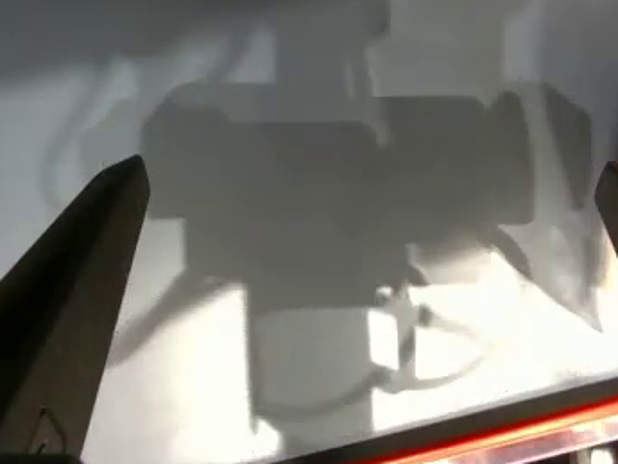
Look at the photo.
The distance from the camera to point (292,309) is 7.4 inches.
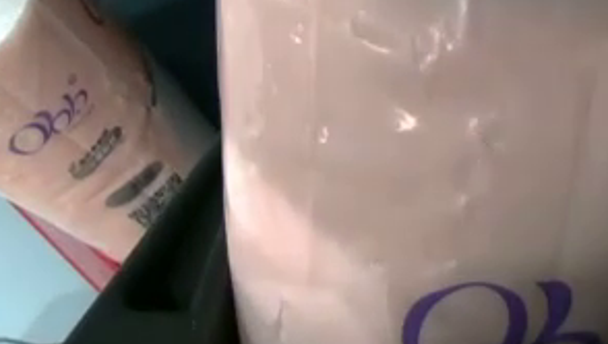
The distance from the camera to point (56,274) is 50.5 inches.
